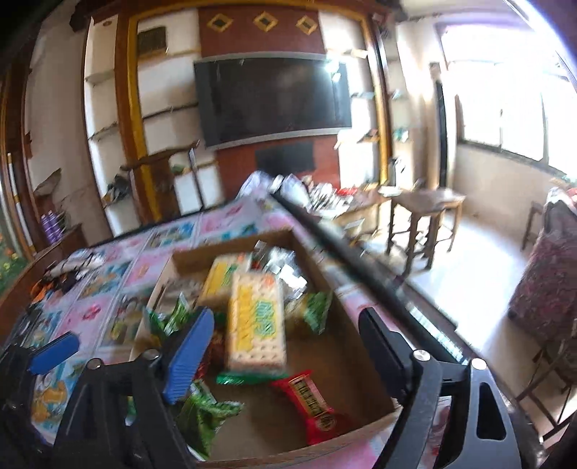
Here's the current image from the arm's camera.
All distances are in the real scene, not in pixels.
(1) need distance the spot at column 280, row 207 to the spot at column 175, row 128
Solution: Approximately 1.299 m.
(2) What's the extra depth of the spot at column 280, row 207 beyond the spot at column 409, row 338?
Solution: Approximately 0.369 m.
(3) By how much does the camera's distance to the spot at column 262, row 150 exceed its distance to the spot at column 224, row 270?
Solution: Approximately 1.325 m.
(4) Which of these two is further from the camera: the spot at column 175, row 128, the spot at column 300, row 168?
Solution: The spot at column 300, row 168.
(5) The spot at column 153, row 231 is how far from the camera?
Solution: Approximately 0.568 m.
